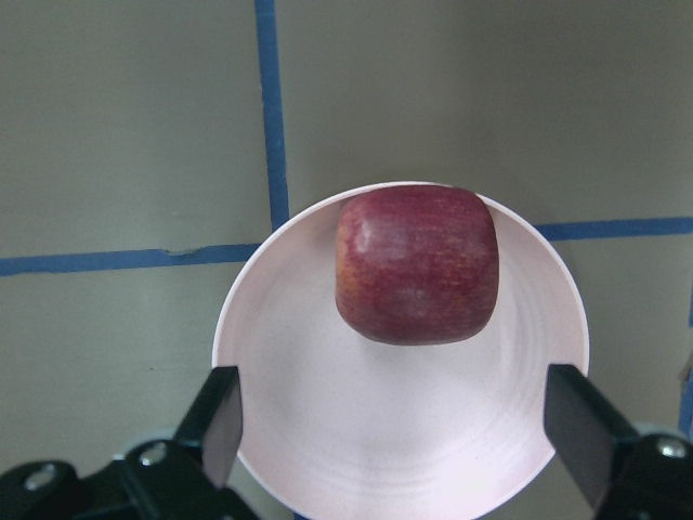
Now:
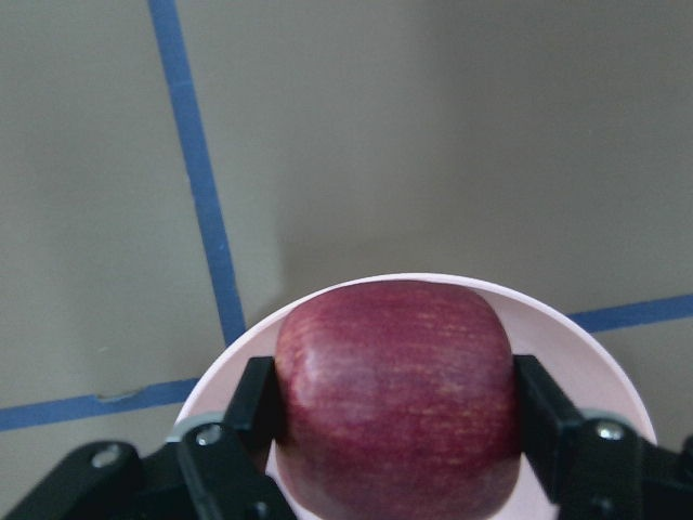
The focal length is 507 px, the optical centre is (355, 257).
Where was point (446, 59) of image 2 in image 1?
[465, 22]
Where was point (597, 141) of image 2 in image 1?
[566, 100]
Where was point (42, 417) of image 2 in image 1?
[119, 263]
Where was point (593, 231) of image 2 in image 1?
[556, 167]
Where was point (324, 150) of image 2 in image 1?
[366, 78]
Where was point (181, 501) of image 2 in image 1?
on the gripper
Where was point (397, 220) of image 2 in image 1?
[414, 140]
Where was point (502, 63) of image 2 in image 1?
[505, 31]
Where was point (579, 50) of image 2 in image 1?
[562, 29]
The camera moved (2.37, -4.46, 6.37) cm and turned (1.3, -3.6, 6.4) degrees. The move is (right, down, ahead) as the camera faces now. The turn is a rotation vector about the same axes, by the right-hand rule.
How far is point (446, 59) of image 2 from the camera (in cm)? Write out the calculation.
Match in image 1: (465, 22)
Lens distortion: small
Without the rotation = (465, 22) rotated by (-1.3, 3.6, -6.4) degrees = (471, 20)
Shift in y = 20 - 59 = -39 px
Pixels from centre = 20 - 257 = -237 px
Depth = (focal length * move down - pixels from centre * move ahead) / shift = (507 * (-4.46) - (-237) * 6.37) / (-39) = (-2261.22 - (-1509.69)) / (-39) = -751.53 / (-39) = 19.3 cm
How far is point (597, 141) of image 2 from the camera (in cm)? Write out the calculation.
Match in image 1: (566, 100)
Lens distortion: small
Without the rotation = (566, 100) rotated by (-1.3, 3.6, -6.4) degrees = (584, 84)
Shift in y = 84 - 141 = -57 px
Pixels from centre = 84 - 257 = -173 px
Depth = (focal length * move down - pixels from centre * move ahead) / shift = (507 * (-4.46) - (-173) * 6.37) / (-57) = (-2261.22 - (-1102.01)) / (-57) = -1159.21 / (-57) = 20.3 cm
